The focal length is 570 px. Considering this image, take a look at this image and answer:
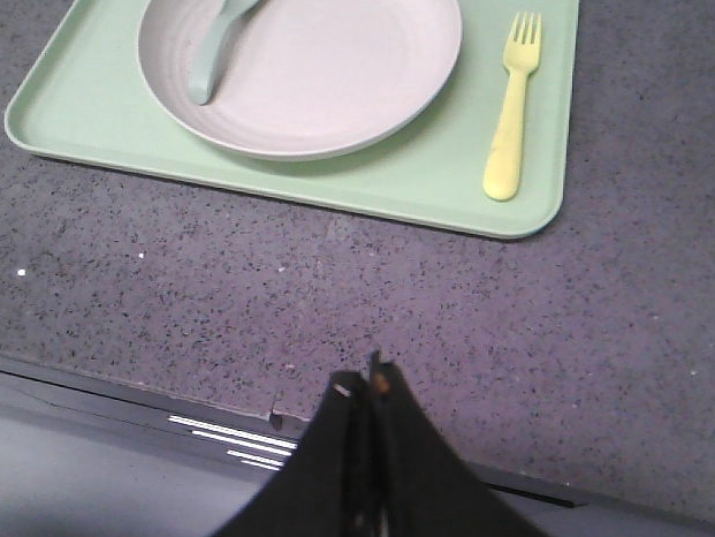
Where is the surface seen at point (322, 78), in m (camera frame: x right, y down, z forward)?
(-0.025, -0.137, 0.407)

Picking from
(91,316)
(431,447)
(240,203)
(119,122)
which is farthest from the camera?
(119,122)

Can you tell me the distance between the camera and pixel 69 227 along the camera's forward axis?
363 mm

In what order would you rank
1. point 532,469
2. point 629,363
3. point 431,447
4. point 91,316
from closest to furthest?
1. point 431,447
2. point 532,469
3. point 629,363
4. point 91,316

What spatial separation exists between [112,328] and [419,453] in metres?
0.293

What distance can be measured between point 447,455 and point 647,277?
0.299 metres

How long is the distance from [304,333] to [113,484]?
1.048 metres

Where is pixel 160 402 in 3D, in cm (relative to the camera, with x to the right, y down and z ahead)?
(-11.5, 7.8, 33.5)

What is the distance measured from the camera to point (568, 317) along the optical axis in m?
0.325

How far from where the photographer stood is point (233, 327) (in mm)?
330

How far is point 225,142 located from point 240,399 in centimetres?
16.6

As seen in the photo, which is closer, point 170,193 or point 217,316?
point 217,316

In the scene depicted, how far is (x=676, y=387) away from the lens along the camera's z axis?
0.307 metres

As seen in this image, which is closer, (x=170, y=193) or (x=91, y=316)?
(x=91, y=316)

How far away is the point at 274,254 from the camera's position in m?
0.350

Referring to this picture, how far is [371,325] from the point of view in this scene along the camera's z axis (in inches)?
12.91

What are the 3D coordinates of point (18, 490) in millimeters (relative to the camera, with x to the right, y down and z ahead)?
(-692, 453, 1176)

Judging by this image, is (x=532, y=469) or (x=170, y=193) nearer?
(x=532, y=469)

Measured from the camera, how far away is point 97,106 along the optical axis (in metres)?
0.403

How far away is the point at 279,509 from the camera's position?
69mm

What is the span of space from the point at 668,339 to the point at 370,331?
16.5 cm

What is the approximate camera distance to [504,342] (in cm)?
32.0

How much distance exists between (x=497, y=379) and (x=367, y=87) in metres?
0.222
